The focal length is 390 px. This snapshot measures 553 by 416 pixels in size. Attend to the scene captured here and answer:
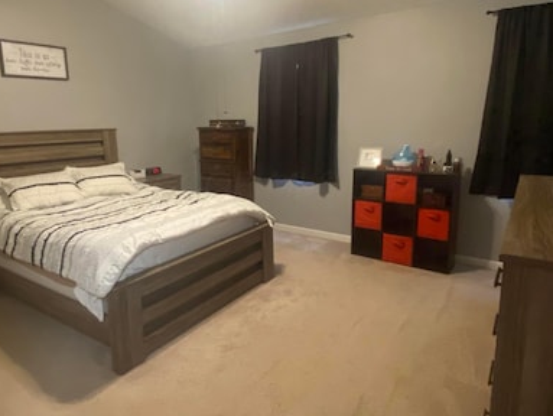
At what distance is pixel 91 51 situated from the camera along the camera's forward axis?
3832 mm

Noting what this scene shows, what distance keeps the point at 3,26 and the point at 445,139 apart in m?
4.04

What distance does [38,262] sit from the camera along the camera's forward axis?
2327mm

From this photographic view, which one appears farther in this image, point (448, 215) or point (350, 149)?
point (350, 149)

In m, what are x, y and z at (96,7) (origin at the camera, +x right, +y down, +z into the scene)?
(-1.89, -2.09, 3.80)

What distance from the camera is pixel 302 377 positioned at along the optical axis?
7.05ft

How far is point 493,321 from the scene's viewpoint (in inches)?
107

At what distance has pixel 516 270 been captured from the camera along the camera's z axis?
99cm

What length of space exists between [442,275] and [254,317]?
5.74ft

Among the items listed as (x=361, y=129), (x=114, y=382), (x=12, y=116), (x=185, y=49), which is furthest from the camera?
(x=185, y=49)

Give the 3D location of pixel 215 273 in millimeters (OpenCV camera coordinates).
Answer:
(-438, 449, 2740)

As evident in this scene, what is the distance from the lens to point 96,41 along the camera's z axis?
152 inches

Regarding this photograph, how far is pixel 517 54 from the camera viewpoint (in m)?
3.14

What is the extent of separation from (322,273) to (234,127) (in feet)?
6.73

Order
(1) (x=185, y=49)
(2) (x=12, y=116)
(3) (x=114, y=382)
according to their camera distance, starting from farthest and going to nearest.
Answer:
(1) (x=185, y=49)
(2) (x=12, y=116)
(3) (x=114, y=382)

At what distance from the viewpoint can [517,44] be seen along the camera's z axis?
3.13m

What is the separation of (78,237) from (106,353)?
71 centimetres

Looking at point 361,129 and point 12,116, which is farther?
point 361,129

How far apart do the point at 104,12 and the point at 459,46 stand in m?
3.49

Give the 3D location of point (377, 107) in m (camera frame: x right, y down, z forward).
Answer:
(0.98, -1.01, 3.91)

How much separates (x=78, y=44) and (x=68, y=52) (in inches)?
6.0

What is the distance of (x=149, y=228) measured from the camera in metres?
2.30

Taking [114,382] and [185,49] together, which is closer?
[114,382]
